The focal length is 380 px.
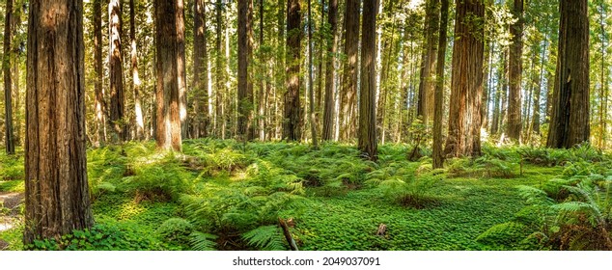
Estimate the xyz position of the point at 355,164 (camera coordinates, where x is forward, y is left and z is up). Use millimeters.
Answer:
(7688, -1006, -596)

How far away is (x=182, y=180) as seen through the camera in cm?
579

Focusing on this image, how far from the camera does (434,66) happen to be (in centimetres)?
1644

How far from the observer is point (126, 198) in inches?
229

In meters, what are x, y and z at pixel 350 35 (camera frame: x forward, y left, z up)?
(12.11, -1.43, 3.19)

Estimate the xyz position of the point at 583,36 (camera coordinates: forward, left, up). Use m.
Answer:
(9.63, -7.04, 2.51)

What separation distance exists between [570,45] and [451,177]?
5640 mm

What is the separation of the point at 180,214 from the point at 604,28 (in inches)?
948

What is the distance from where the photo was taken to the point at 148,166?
6.64 meters

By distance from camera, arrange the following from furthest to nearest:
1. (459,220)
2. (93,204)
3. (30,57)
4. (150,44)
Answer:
(150,44)
(93,204)
(459,220)
(30,57)

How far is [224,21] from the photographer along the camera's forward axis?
77.0 ft

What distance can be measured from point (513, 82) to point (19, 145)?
27346 millimetres

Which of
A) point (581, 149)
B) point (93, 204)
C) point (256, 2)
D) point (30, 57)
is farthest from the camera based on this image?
point (256, 2)

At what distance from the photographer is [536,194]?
445 cm

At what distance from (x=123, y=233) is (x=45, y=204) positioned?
2.61ft

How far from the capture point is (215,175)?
7977 millimetres

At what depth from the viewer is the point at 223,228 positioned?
4234mm

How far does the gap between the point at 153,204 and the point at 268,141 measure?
11.7 meters

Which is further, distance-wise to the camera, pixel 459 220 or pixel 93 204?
pixel 93 204

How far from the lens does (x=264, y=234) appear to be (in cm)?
372

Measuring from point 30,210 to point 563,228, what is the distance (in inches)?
200

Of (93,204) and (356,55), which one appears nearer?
(93,204)

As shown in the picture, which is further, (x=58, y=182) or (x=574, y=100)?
(x=574, y=100)
